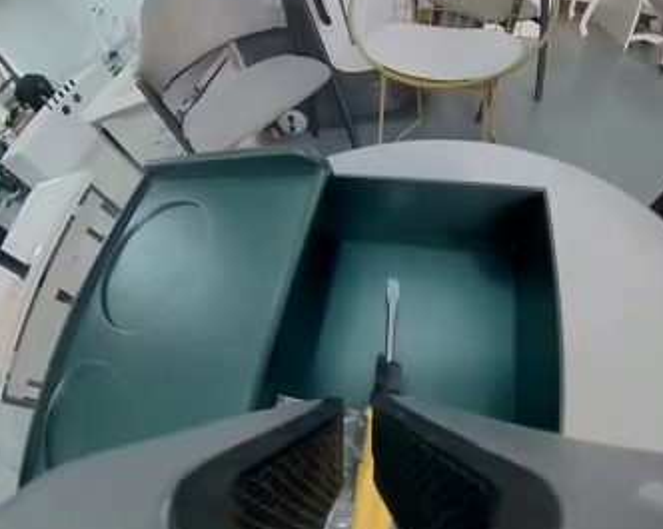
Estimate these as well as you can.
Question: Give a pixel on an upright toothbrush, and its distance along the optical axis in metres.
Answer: I can't answer that: there isn't an upright toothbrush in the photo.

